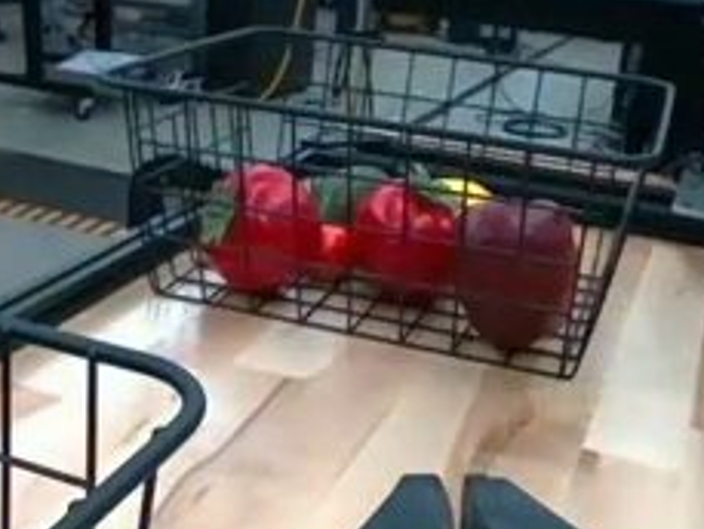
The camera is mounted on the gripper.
- How far is the point at [72, 118] to the point at [235, 438] in centimeters?
- 407.3 cm
- Is it the point at [256, 256] or the point at [235, 438] that's closer to the camera?
- the point at [235, 438]
- How far from the camera would you say the point at [81, 281] is in centimeters?
- 54.2 cm
- At what distance from the camera does the point at [502, 287] appear in centimeters?
- 51.3 cm
- how far away is the point at [72, 118] from the camera in this shot
In centimeters, please.
- 428.1 cm
- Please report the distance between the lens and the point at [66, 23]. In centimeters, please.
- 482.8 cm
- Tell me how far into the scene the point at [468, 296] sits, measured from the camera. In centimeters, please.
- 52.2 cm
